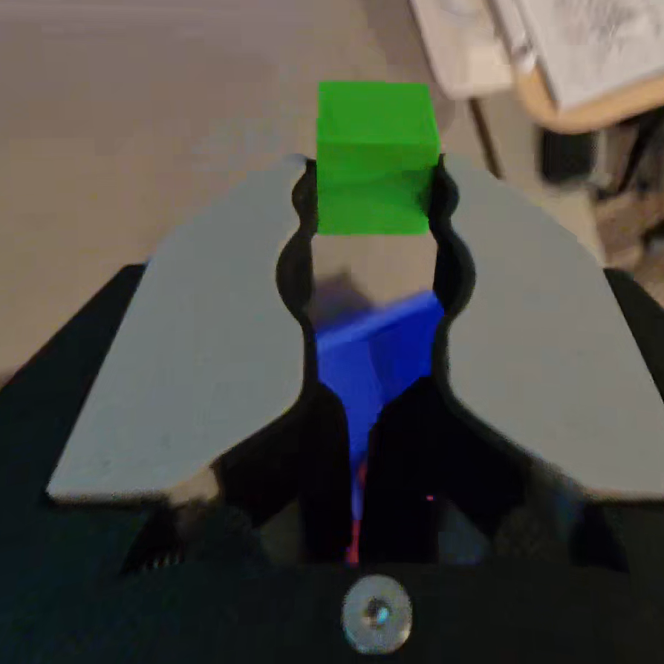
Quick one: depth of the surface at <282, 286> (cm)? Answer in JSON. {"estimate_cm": 9.3}
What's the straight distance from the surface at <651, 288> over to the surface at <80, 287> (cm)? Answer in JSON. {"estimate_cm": 248.5}
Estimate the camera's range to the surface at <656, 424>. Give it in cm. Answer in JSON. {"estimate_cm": 7.2}
